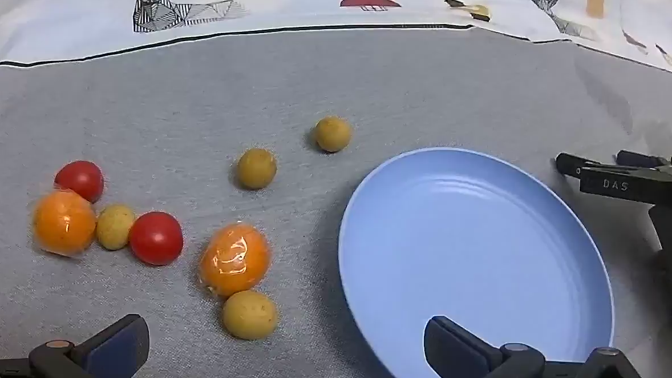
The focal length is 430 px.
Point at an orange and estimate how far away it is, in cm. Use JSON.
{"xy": [235, 258], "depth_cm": 22.4}
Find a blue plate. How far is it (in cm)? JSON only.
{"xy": [454, 233], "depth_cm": 27.8}
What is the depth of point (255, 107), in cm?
34.0
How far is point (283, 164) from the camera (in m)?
0.31
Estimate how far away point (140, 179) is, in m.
0.28
